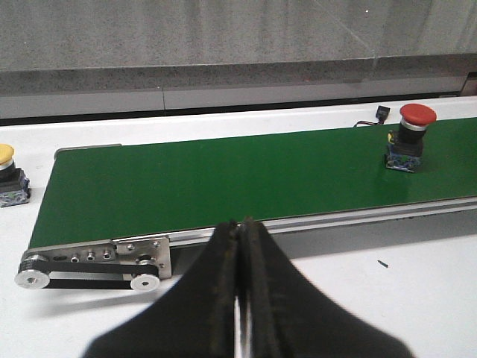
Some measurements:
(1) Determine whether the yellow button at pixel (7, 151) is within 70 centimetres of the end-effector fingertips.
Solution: yes
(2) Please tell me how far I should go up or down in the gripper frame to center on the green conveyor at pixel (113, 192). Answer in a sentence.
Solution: You'd move 10 centimetres down.
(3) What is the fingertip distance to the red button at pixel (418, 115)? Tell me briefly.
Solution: About 38 centimetres straight-line.
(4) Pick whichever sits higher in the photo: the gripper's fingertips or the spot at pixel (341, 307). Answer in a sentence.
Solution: In the photo, the gripper's fingertips appear higher than the spot at pixel (341, 307).
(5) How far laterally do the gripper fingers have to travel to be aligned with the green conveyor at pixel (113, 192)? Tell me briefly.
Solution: 13 centimetres left, more or less.
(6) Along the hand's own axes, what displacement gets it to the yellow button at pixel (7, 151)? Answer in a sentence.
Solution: The gripper should go 27 centimetres left, 7 centimetres down and 33 centimetres forward.
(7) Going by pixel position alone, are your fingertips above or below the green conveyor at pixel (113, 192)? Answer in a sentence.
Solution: The fingertips appear below the green conveyor at pixel (113, 192) in the frame.
